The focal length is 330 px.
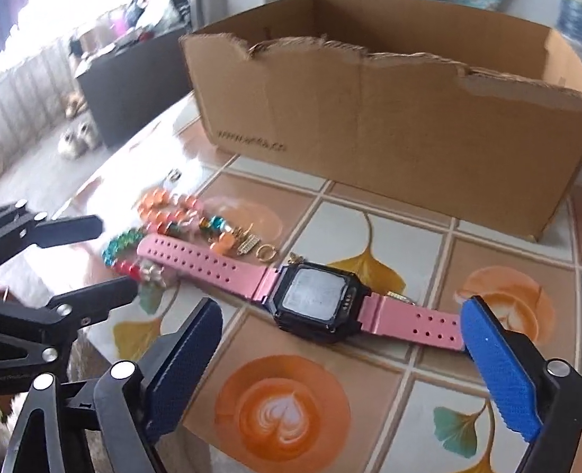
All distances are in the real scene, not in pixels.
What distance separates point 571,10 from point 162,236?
1.798 m

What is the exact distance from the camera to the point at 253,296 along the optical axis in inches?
8.26

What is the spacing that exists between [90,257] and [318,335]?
0.719 feet

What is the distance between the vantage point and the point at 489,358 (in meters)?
0.078

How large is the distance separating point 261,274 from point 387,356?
0.097 m

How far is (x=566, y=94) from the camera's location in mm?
113

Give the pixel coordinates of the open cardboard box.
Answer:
[388, 106]

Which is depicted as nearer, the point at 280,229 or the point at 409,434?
the point at 409,434

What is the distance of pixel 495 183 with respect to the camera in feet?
0.594

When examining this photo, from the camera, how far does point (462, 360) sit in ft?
0.532

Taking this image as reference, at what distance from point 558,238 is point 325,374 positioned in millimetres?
209

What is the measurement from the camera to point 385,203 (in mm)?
251

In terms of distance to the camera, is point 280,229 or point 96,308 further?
point 280,229

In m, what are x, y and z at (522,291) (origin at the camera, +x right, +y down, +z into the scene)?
(0.155, 0.040, 0.181)

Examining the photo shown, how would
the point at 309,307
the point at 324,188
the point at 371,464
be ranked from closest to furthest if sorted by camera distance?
the point at 371,464
the point at 309,307
the point at 324,188

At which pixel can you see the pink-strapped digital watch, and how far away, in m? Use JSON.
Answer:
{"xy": [316, 299], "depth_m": 0.190}

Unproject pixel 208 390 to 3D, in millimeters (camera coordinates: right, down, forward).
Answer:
(-52, 91, 178)

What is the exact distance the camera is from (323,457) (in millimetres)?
143

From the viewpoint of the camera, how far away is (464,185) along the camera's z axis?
198 millimetres
